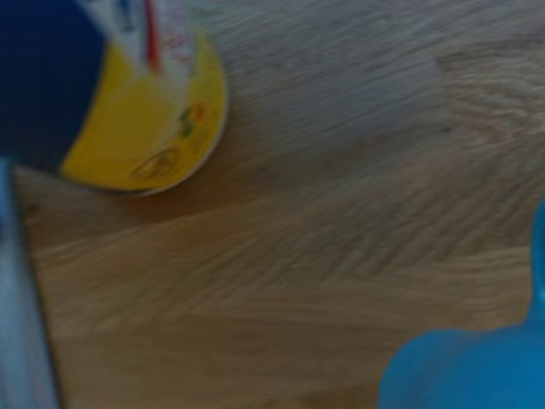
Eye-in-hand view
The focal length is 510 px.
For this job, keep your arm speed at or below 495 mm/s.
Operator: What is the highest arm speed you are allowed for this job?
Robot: 495 mm/s
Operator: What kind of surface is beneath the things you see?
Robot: A brown wood-grain surface
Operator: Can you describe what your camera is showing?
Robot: A blurry view of a dark blue and yellow container at the upper left, a grayish strip along the left edge, and a bright blue object at the lower right, all against a wood-grain surface.
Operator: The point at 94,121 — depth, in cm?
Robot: 17.1
